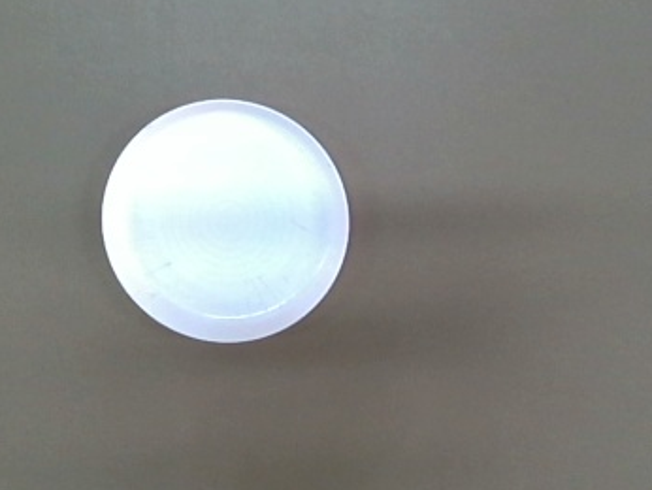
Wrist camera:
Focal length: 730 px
Question: Camera-to-spot at column 21, row 468 range?
a: 890 mm b: 270 mm c: 401 mm d: 598 mm
Answer: d

Question: Find the distance between the spot at column 208, row 483 and the camera.
a: 1673 mm b: 1008 mm c: 607 mm
Answer: c

Question: how far is the spot at column 53, row 366 from the spot at column 208, row 483 in real life
a: 359 mm b: 161 mm c: 108 mm d: 240 mm
Answer: b

Question: Check: the spot at column 566, row 276 nearer than 300 mm to camera?
a: Yes b: No
Answer: b

Question: Between the spot at column 21, row 468 and the spot at column 566, row 276, how far is it?
a: 305 mm b: 474 mm
Answer: b

